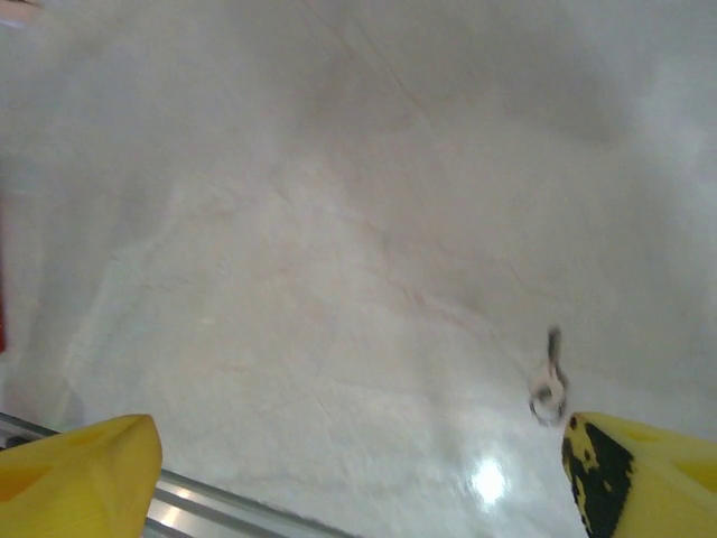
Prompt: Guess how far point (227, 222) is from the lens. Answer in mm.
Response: 299

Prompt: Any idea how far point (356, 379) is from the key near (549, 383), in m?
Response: 0.104

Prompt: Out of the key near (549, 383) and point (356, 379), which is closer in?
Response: key near (549, 383)

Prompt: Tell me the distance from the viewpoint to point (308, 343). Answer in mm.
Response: 271

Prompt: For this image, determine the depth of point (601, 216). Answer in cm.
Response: 18.4

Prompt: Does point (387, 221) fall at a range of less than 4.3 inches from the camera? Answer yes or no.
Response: no

